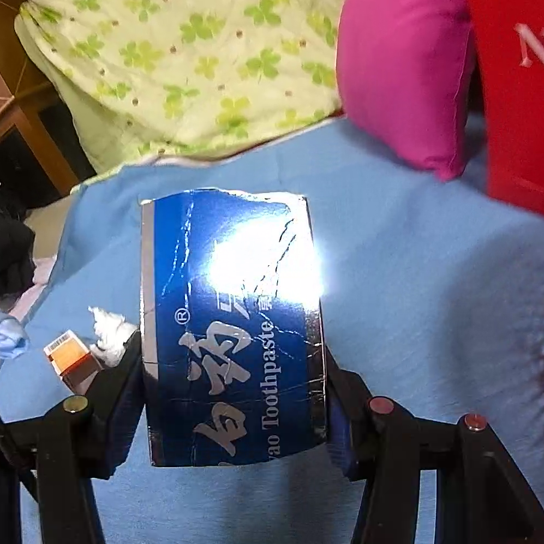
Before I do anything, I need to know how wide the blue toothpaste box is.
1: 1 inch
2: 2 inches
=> 2
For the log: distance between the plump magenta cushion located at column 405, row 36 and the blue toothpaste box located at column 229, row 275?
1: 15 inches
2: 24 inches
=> 1
